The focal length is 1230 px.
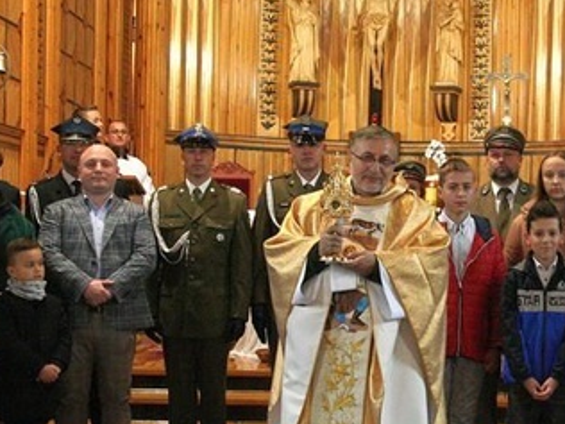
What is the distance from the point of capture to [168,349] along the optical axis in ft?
21.7

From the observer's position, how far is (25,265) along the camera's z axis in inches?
227

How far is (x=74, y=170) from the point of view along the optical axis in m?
7.13

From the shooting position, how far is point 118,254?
6.22m

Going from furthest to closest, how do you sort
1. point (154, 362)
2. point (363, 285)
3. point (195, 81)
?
point (195, 81) → point (154, 362) → point (363, 285)

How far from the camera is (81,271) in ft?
20.2

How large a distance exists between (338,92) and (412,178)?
8145 mm

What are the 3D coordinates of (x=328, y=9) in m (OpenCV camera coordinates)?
(0.58, -2.56, 15.55)

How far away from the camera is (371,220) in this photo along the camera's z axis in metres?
4.89

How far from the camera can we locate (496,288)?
5808mm

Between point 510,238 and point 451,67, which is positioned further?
point 451,67

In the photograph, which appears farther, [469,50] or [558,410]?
[469,50]

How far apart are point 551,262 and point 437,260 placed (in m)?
0.81

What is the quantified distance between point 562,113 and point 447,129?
4.75ft

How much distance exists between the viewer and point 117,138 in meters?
8.91

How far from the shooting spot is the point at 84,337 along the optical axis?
20.2 feet

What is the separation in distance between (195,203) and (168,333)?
0.71 meters

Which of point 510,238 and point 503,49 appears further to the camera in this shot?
point 503,49

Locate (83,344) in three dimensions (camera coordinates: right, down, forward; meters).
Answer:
(-0.97, 0.65, 6.17)

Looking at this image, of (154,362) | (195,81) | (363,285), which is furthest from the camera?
(195,81)

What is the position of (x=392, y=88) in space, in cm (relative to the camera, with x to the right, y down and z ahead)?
(139, -156, 1545)

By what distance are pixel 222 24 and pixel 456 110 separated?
10.1 feet

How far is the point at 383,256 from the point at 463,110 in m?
10.8
